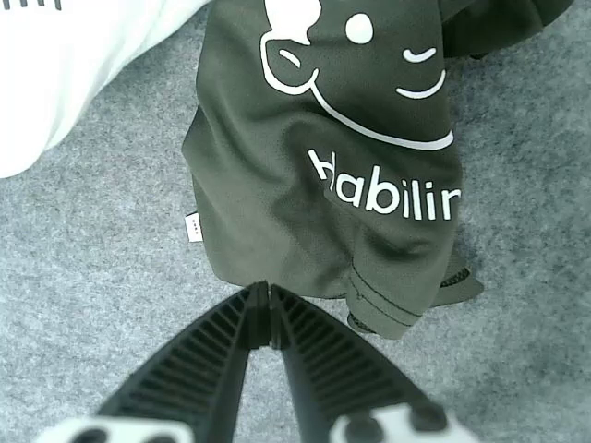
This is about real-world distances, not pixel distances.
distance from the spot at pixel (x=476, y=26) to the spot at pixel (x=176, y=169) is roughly 12.7 cm
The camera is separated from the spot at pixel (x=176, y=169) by 18.2 cm.
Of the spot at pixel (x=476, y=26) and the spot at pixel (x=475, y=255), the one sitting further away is the spot at pixel (x=475, y=255).
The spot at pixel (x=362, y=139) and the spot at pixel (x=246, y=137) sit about 4.3 cm from each other.
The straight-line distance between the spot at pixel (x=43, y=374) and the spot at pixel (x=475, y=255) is 21.5 cm.
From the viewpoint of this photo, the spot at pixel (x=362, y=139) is 15.3 cm away.
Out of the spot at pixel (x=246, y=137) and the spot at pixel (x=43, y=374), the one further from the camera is the spot at pixel (x=43, y=374).
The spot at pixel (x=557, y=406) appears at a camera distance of 23.4 cm.
